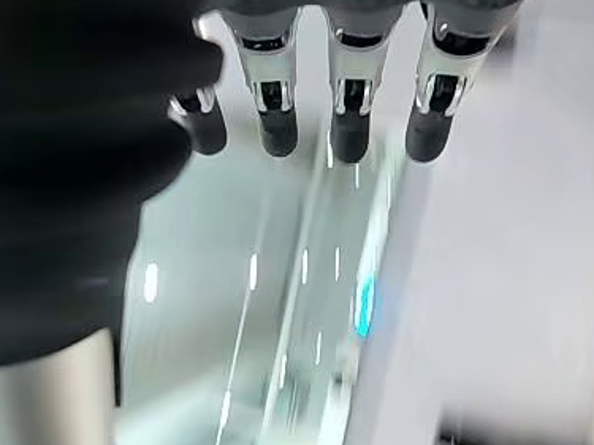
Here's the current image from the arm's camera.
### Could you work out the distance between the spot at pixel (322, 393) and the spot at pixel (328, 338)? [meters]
Around 0.086 meters.

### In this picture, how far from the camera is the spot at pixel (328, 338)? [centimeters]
That's 73.3 centimeters.

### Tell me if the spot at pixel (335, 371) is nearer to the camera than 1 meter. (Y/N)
Y

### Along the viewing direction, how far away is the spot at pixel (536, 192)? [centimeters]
63.7 centimeters or so.

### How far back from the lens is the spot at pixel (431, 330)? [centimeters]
67.4 centimeters, roughly.

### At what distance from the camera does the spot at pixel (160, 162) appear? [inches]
Approximately 2.6 inches.

